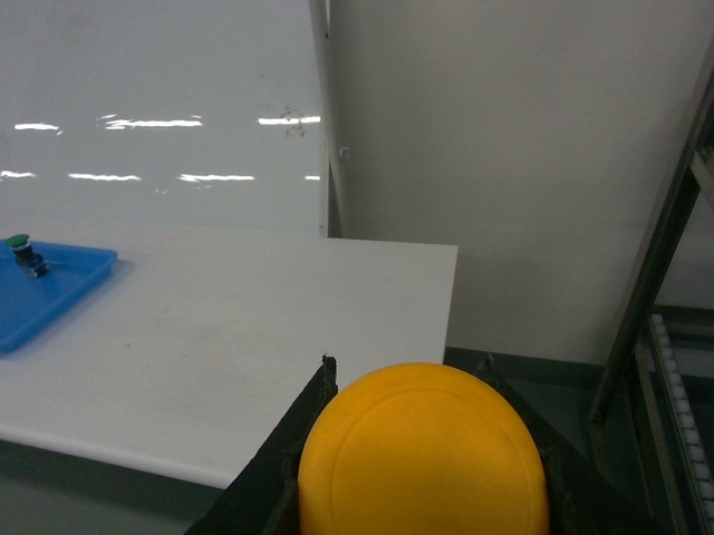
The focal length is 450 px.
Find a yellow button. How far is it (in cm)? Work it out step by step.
Position in the image: (417, 450)
Opposite edges: (305, 449), (536, 449)
Size in the image = 536 - 305 = 231 px
Actual size ≈ 3.6 cm
Depth = focal length * actual size / size in the image = 450 * 3.6 / 231 = 7.0 cm
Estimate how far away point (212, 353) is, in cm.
63.2
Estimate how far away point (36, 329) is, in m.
0.682
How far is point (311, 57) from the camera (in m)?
0.804
